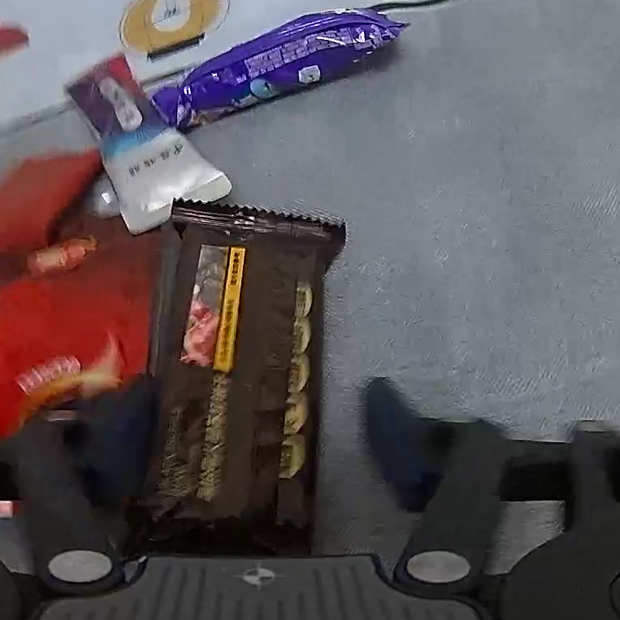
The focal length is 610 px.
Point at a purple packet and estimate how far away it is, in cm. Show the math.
Position in the image: (291, 57)
Endpoints: (154, 104), (398, 21)
Size in pixels = √((398 − 154)² + (104 − 21)²) = 258 px
True size ≈ 11.7 cm
Depth = focal length × true size ÷ size in pixels = 610 × 11.7 ÷ 258 = 27.7 cm
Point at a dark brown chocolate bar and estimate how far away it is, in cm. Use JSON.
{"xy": [250, 370], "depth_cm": 14.0}
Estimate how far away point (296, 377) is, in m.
0.14
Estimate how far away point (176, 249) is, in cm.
17.2
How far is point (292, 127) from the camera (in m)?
0.25
